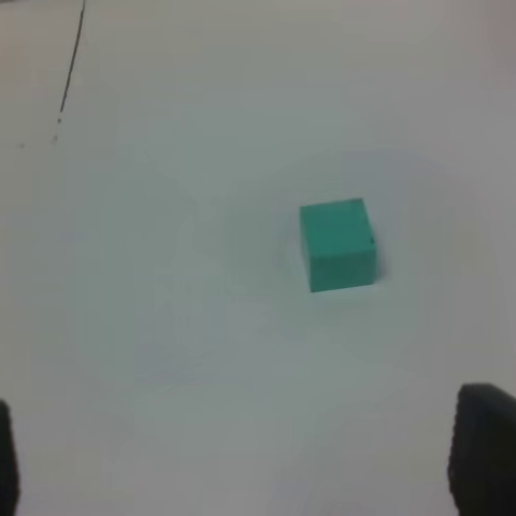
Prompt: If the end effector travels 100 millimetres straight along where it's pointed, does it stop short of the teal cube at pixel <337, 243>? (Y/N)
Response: Y

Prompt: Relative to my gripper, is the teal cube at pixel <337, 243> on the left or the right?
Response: right

